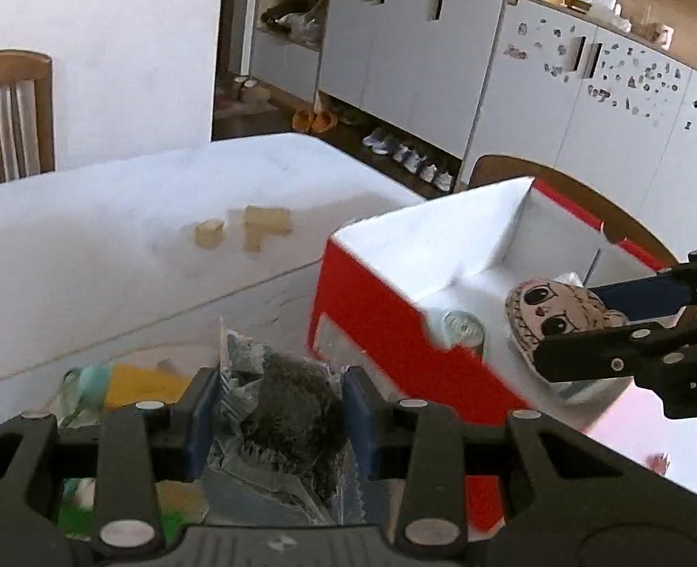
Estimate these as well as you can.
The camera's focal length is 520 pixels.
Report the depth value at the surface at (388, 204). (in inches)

Estimated at 25.4 in.

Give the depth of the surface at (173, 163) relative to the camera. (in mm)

It's roughly 624 mm from the lens.

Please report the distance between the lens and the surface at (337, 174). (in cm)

It's roughly 68.1 cm from the lens.

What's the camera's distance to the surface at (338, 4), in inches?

About 96.0 in from the camera.

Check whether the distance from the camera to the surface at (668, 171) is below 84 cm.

no

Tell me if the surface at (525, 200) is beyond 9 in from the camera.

yes

